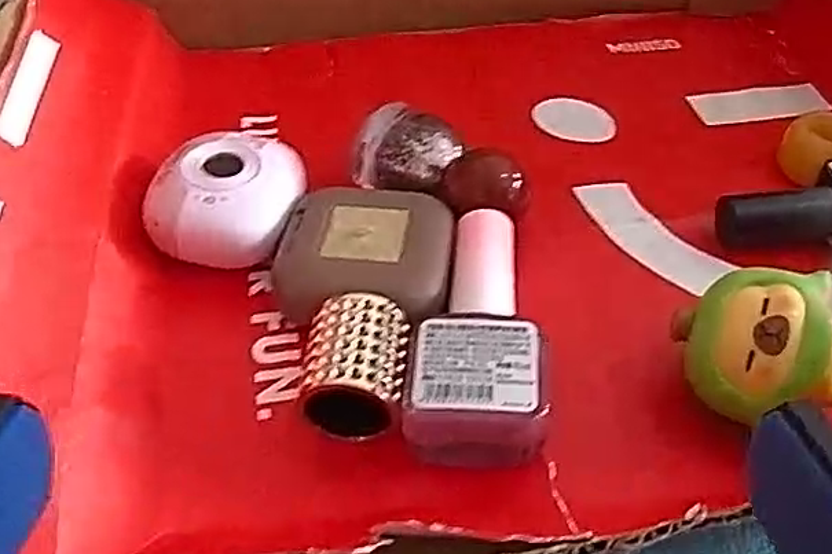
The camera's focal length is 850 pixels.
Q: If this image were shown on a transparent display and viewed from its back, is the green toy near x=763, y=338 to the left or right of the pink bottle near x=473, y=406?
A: Left
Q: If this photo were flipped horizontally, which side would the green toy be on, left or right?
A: Left
